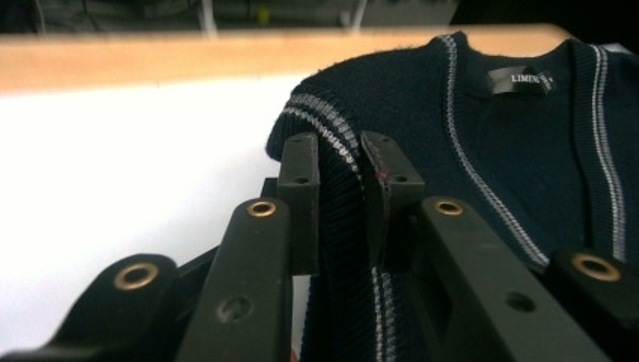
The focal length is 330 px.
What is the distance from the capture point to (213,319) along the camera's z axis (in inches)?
1.96

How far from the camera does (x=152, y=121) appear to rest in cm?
23.4

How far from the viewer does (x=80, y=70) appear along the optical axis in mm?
278

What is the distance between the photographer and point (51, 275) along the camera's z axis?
6.33 inches

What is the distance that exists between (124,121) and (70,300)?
0.411 ft

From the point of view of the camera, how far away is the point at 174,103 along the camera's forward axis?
250 mm

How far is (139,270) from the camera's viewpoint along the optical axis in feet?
0.204

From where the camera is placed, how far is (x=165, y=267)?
2.44 inches

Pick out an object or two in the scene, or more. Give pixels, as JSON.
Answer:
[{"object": "neck label", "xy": [520, 80]}]

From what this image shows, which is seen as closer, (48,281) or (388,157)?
(388,157)

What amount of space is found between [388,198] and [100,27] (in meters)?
1.671

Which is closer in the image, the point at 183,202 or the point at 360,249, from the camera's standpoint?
the point at 360,249

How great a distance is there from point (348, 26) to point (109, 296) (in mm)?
1824

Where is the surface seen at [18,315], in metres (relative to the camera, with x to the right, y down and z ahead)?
(-0.137, 0.062, 0.148)

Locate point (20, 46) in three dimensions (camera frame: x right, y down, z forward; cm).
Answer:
(-26.3, -11.9, 28.7)

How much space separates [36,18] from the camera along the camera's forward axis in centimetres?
126.5

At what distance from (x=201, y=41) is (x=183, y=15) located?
1.359m

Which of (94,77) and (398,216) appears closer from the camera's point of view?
(398,216)
